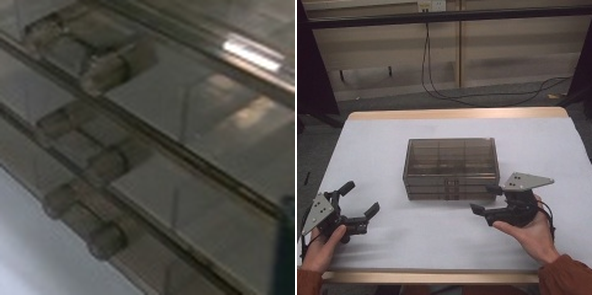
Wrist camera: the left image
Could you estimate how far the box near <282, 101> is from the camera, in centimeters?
13.0 centimeters
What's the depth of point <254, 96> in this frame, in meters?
0.140 meters
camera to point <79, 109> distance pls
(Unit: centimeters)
18.8 centimeters
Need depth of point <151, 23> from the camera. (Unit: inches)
5.9 inches
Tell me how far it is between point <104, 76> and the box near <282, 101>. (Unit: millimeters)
55 millimeters
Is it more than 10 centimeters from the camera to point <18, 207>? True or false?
true
